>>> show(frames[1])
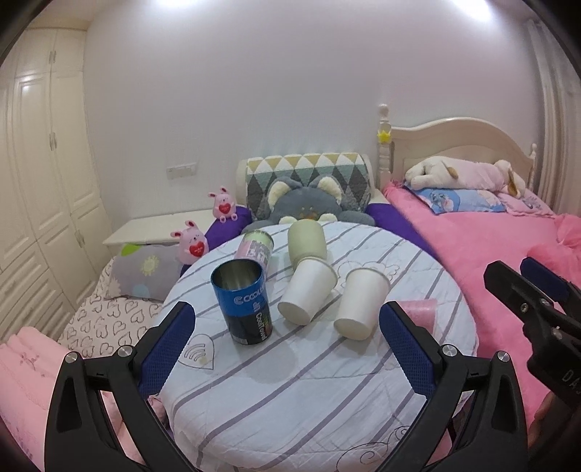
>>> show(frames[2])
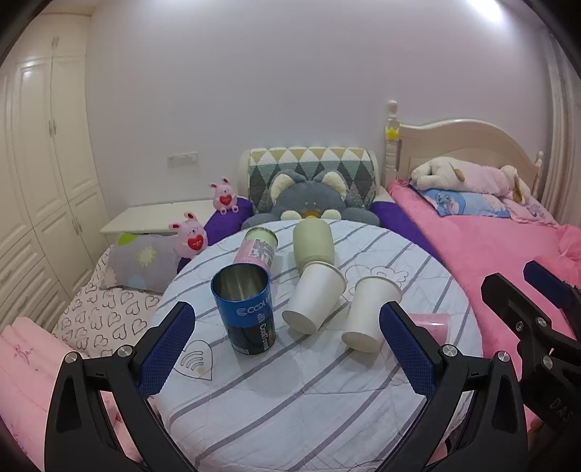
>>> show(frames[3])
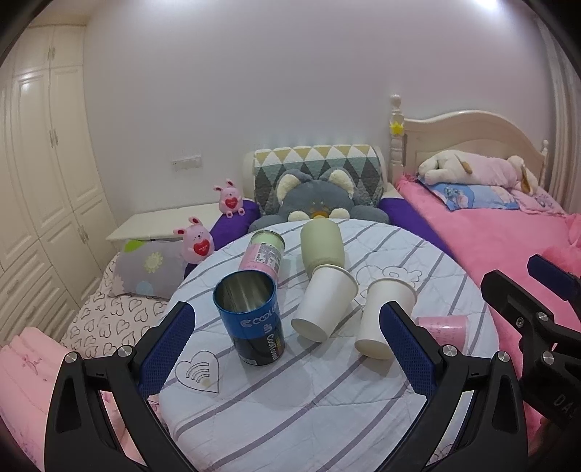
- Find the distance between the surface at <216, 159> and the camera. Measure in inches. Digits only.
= 50.2
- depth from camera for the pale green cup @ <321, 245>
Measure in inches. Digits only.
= 14.1
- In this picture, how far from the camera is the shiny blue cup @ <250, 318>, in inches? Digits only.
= 7.7
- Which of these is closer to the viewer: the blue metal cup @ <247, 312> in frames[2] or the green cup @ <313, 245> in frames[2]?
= blue metal cup
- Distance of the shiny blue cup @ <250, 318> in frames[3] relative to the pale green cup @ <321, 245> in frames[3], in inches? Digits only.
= 7.7
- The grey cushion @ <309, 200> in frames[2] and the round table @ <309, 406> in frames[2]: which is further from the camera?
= grey cushion
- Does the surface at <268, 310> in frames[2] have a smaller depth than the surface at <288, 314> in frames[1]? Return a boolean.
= True
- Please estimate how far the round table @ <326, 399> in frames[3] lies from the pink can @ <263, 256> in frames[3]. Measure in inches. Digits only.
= 8.8
